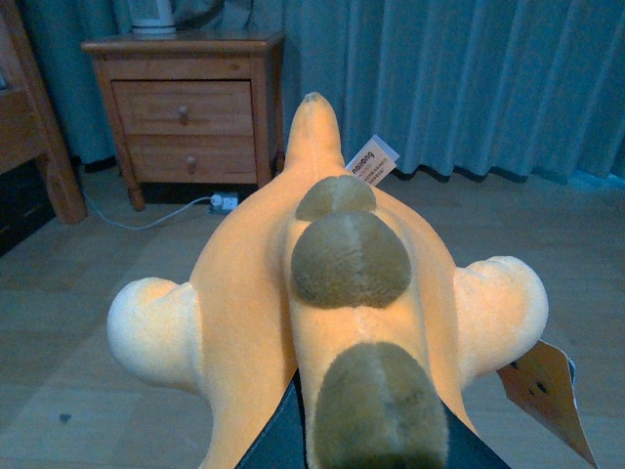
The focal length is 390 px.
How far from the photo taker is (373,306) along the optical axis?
7.2 cm

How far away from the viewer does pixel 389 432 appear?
6.1 centimetres

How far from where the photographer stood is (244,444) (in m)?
0.10

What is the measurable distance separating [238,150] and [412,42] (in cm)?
65.9

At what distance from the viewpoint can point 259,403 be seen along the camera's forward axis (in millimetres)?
109

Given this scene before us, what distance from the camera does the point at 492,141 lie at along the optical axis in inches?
53.06

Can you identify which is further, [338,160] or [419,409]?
[338,160]

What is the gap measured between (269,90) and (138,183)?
0.50 metres

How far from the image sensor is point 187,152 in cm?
117.2

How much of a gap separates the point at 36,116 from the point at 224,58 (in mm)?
570

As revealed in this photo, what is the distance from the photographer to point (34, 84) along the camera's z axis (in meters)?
1.06

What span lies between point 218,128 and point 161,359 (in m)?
1.08

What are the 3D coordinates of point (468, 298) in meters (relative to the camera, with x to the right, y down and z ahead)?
(0.060, 0.023, 0.150)

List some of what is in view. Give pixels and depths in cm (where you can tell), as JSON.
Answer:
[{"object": "plush toy", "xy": [254, 283], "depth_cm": 12.7}, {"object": "wooden floor", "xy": [87, 294]}, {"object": "card tag", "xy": [545, 391]}, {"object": "white printed tag", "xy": [372, 161]}]

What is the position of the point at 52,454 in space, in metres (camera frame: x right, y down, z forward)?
(-0.414, 0.345, 0.614)

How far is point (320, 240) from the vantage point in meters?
0.07

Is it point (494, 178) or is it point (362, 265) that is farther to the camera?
point (494, 178)

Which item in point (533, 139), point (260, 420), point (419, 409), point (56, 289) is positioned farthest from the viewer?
point (533, 139)
